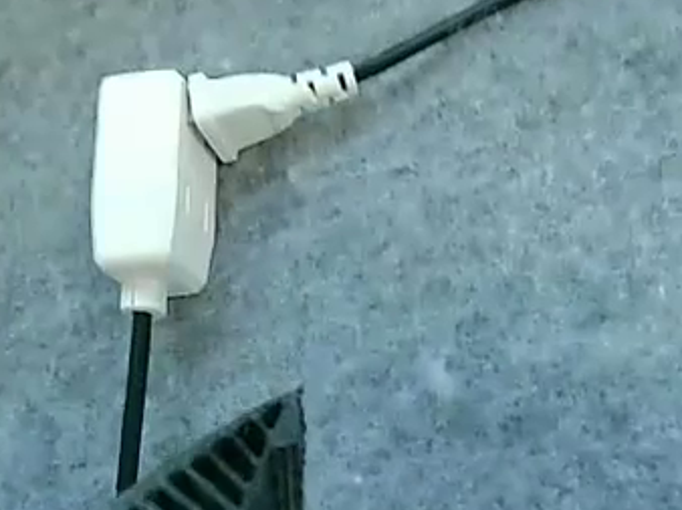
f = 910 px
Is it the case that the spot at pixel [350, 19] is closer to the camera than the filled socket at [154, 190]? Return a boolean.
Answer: false
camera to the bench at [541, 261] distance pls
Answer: It's roughly 19 centimeters from the lens.
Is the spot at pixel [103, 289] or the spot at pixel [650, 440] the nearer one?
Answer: The spot at pixel [650, 440] is nearer the lens.
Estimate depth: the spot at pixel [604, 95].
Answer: Around 20 centimeters.
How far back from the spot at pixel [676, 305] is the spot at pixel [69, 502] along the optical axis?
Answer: Roughly 3 centimeters farther from the camera.
